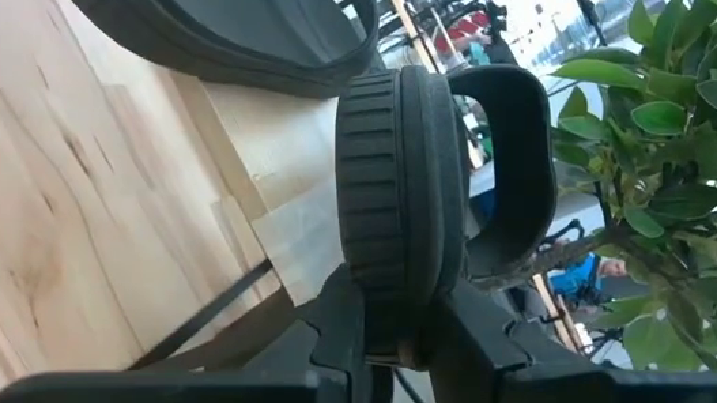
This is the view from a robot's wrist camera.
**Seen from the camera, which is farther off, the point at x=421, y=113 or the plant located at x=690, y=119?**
the plant located at x=690, y=119

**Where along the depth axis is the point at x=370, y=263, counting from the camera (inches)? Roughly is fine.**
~4 in

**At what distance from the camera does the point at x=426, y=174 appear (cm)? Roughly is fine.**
~9 cm

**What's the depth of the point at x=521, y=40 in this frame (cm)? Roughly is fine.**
~346 cm

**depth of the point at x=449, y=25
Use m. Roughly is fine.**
~3.15 m

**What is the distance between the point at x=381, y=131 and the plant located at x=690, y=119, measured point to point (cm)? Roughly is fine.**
~19 cm

